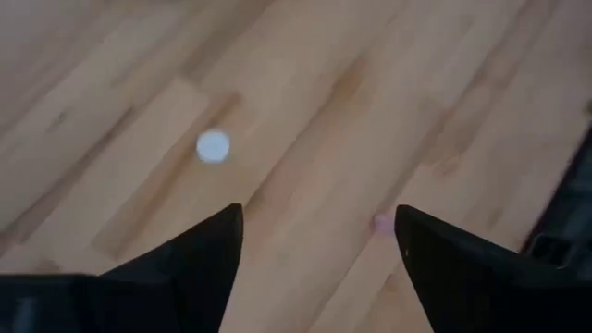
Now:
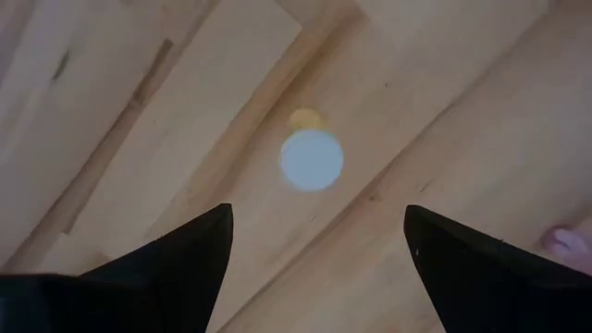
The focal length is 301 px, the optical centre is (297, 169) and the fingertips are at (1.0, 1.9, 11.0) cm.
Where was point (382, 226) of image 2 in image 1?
[269, 220]
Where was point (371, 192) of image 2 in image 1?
[258, 196]
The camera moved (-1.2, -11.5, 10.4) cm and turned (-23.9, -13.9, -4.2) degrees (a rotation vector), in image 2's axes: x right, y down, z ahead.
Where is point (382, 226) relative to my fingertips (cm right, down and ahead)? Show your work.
Match in image 1: (269, 220)
Lens distortion: small
With the camera's turn undone = (269, 220) rotated by (23.9, 13.9, 4.2) degrees = (345, 92)
Disparity in y = 92 - 226 = -134 px
Pixels from centre = 92 - 169 = -77 px
Depth = (focal length · move down - pixels from centre · move ahead) / disparity = (301 · (-11.5) - (-77) · 10.4) / (-134) = (-3461.5 - (-800.8)) / (-134) = -2660.7 / (-134) = 19.9 cm
Right of the camera = (x - centre x) · depth / focal length = (382 - 297) · 19.9 / 301 = 5.6 cm
Down from the camera = (y - centre y) · depth / focal length = (226 - 169) · 19.9 / 301 = 3.8 cm
Offset = (right, down, depth) - fingertips = (5.6, 3.8, 19.9) - (1.0, 1.9, 11.0) = (4.6, 1.9, 8.9) cm
Is that point where the fingertips would close? no
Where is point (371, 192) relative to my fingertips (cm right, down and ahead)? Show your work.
Match in image 1: (258, 196)
Lens distortion: small
With the camera's turn undone = (258, 196) rotated by (23.9, 13.9, 4.2) degrees = (335, 66)
Disparity in y = 66 - 192 = -126 px
Pixels from centre = 66 - 169 = -103 px
Depth = (focal length · move down - pixels from centre · move ahead) / disparity = (301 · (-11.5) - (-103) · 10.4) / (-126) = (-3461.5 - (-1071.2)) / (-126) = -2390.3 / (-126) = 19.0 cm
Right of the camera = (x - centre x) · depth / focal length = (371 - 297) · 19.0 / 301 = 4.7 cm
Down from the camera = (y - centre y) · depth / focal length = (192 - 169) · 19.0 / 301 = 1.5 cm
Offset = (right, down, depth) - fingertips = (4.7, 1.5, 19.0) - (1.0, 1.9, 11.0) = (3.7, -0.4, 8.0) cm
Is that point where the fingertips would close? no
